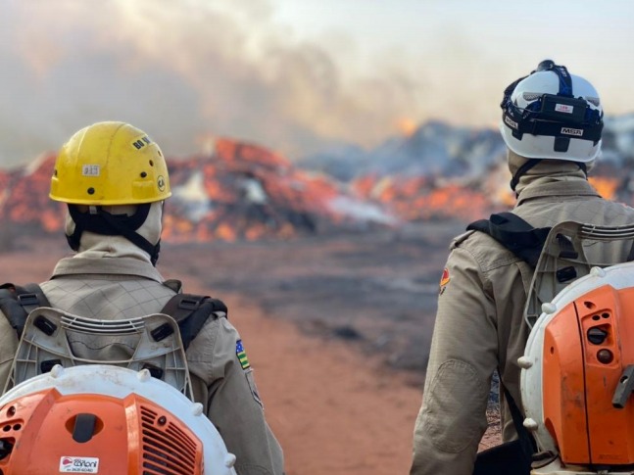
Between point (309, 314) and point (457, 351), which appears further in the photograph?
point (309, 314)

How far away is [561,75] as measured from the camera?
120 inches

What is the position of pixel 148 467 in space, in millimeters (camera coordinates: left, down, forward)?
(392, 536, 2065)

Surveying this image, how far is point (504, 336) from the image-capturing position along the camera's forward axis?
9.41ft

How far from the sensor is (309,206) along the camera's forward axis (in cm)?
3155

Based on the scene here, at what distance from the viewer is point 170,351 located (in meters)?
2.49

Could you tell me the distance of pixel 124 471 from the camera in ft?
6.67

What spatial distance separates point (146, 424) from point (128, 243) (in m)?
0.84

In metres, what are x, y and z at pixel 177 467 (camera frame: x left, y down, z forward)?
(0.33, 0.55, 2.13)

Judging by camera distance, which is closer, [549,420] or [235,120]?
[549,420]

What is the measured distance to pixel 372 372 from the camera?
11.4m

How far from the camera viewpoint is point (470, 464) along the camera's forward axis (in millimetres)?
2763

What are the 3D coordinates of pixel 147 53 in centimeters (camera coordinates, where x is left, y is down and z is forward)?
(608, -661, 3183)

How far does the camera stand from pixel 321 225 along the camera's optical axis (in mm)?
30172

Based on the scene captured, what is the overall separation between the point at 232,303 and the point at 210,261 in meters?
6.33

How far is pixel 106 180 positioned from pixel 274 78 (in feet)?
111

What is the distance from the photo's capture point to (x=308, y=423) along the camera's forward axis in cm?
913

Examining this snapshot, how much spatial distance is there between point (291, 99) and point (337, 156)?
133 inches

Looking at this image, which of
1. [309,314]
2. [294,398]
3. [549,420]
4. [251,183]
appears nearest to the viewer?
[549,420]

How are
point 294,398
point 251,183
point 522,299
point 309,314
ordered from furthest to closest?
point 251,183 > point 309,314 > point 294,398 > point 522,299

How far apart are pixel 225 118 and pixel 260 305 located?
61.3 ft

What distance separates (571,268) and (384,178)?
118ft

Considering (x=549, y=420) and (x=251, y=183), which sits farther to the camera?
(x=251, y=183)
